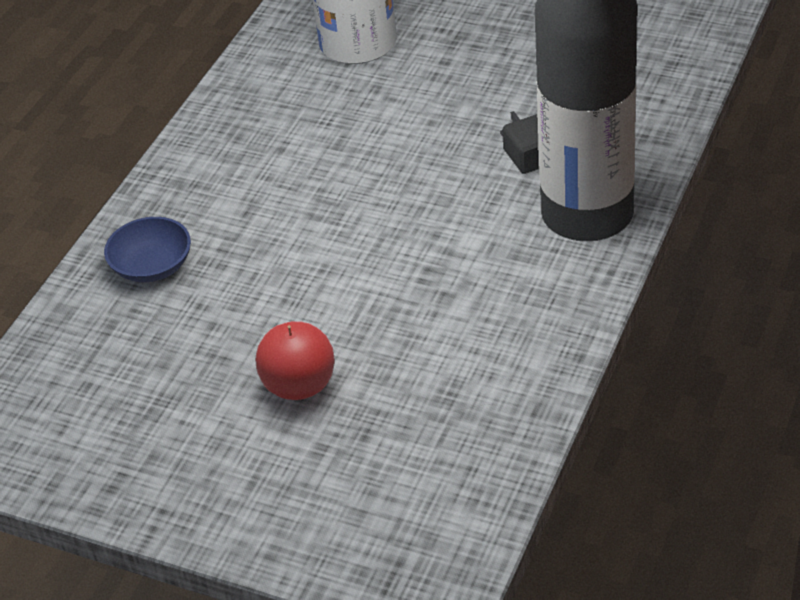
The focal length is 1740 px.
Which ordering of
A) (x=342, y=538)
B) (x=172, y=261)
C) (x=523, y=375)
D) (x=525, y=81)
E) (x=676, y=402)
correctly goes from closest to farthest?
(x=342, y=538) → (x=523, y=375) → (x=172, y=261) → (x=525, y=81) → (x=676, y=402)

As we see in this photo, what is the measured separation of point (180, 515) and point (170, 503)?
0.016 metres

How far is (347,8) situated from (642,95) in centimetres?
31.4

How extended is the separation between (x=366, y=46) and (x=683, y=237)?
869 mm

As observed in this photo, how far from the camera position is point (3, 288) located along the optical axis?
2.580m

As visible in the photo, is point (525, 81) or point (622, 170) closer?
point (622, 170)

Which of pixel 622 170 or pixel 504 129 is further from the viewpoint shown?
pixel 504 129

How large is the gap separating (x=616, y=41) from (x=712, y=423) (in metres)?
0.935

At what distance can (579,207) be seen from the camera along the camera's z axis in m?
1.588

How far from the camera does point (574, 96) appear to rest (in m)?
1.499

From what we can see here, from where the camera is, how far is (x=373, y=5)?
178.7cm

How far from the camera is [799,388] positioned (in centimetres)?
231.6

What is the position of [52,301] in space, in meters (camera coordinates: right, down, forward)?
(-0.324, 0.001, 1.617)

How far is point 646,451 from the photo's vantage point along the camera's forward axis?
2.260 metres

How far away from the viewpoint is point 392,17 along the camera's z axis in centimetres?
182.5

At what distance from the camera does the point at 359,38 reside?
5.932 ft

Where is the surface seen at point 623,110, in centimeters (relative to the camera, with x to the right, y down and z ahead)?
(19.6, -16.6, 152.1)
